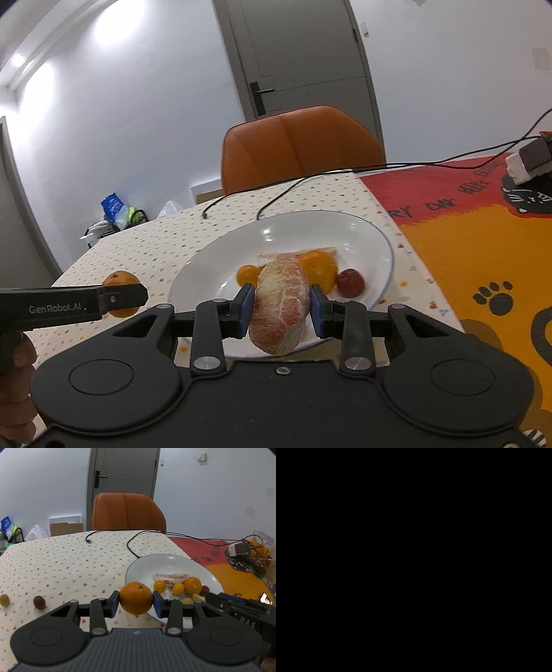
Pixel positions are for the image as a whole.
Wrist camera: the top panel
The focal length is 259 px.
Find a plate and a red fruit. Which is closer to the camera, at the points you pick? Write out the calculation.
Plate: pixel (214, 262), depth ≈ 28.4 cm
Red fruit: pixel (350, 282), depth ≈ 20.2 cm
Comparison: 20.2 < 28.4
Closer to the camera: red fruit
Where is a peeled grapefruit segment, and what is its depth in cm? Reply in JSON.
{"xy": [279, 306], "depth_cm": 11.8}
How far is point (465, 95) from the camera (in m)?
0.640
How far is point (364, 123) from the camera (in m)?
1.597
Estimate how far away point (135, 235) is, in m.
0.536
